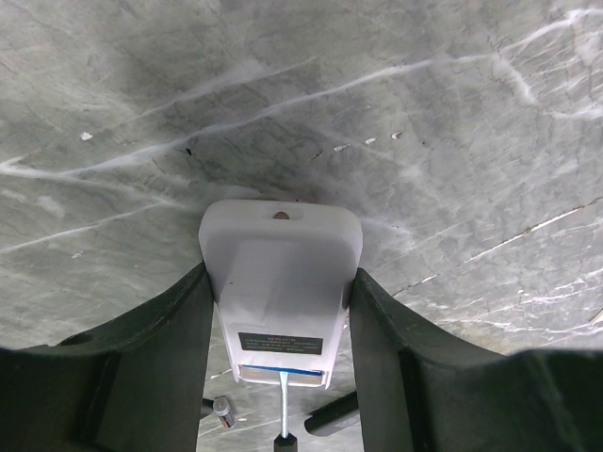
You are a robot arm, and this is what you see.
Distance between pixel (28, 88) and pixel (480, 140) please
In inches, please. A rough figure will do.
Around 5 in
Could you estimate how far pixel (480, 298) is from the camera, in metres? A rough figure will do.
Around 0.23 m
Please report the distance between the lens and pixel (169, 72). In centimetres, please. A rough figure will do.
Around 9 cm
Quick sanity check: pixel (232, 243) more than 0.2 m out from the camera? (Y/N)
N
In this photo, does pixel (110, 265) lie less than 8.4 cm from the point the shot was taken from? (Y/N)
N
